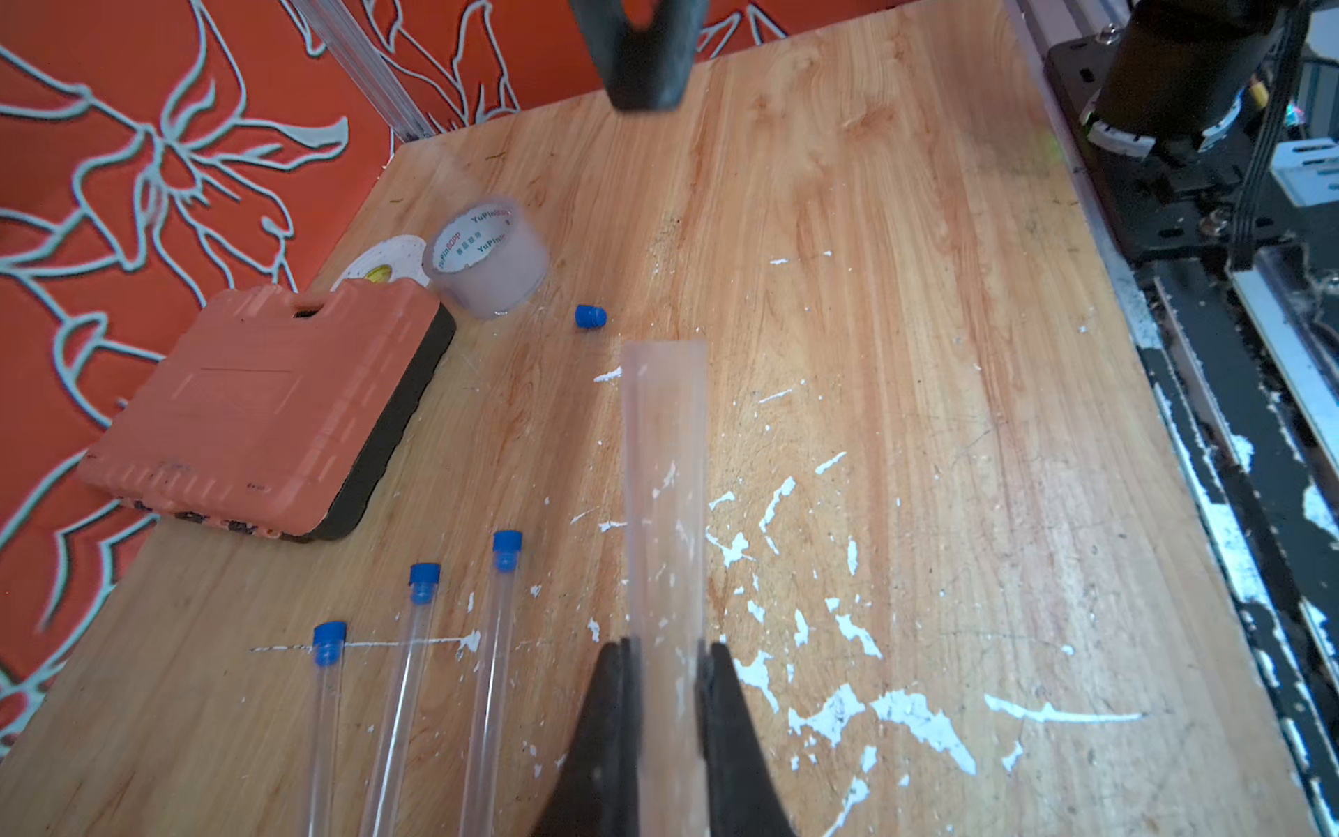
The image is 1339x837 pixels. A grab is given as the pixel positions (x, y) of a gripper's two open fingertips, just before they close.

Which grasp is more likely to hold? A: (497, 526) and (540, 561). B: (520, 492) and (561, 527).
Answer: A

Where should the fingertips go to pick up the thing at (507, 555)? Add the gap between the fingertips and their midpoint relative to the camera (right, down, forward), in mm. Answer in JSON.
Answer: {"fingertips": [[492, 530], [537, 565]], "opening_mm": 43, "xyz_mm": [-100, 81, 285]}

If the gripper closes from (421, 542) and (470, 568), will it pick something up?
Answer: No

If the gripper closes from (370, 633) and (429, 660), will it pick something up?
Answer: No

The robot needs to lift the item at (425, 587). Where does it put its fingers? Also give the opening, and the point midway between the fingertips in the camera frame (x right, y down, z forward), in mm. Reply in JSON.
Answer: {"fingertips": [[401, 569], [462, 590]], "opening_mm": 53, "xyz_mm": [-153, 102, 291]}

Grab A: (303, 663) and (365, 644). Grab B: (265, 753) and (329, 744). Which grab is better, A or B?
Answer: A

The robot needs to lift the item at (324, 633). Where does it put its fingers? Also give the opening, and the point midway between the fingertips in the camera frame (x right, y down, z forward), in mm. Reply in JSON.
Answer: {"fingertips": [[322, 608], [351, 684]], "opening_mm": 60, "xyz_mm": [-211, 138, 289]}

